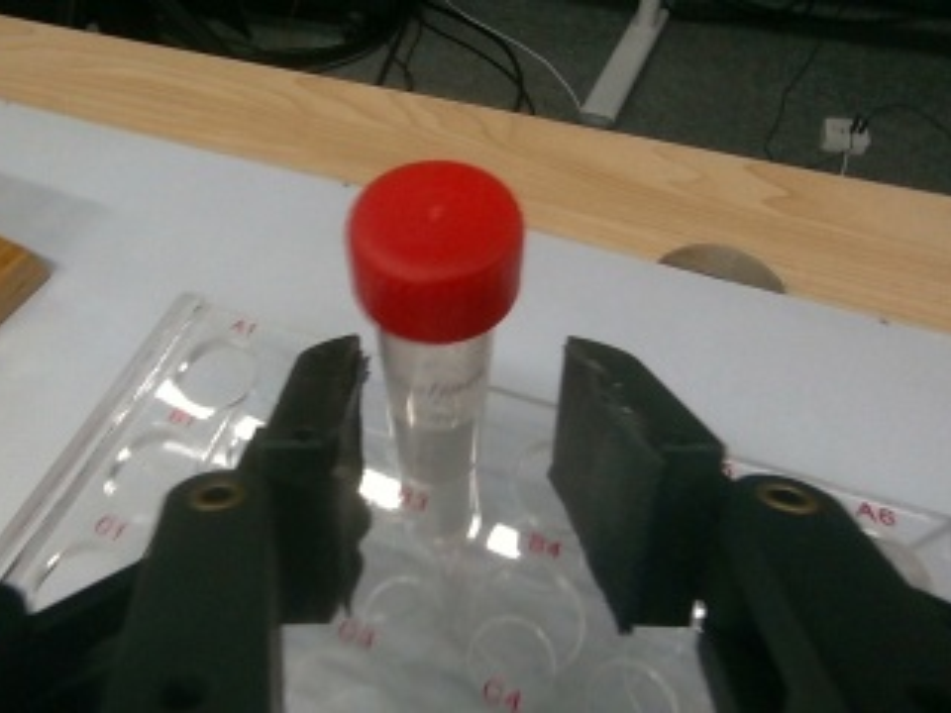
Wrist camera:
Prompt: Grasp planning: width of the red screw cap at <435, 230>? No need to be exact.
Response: About 2 cm

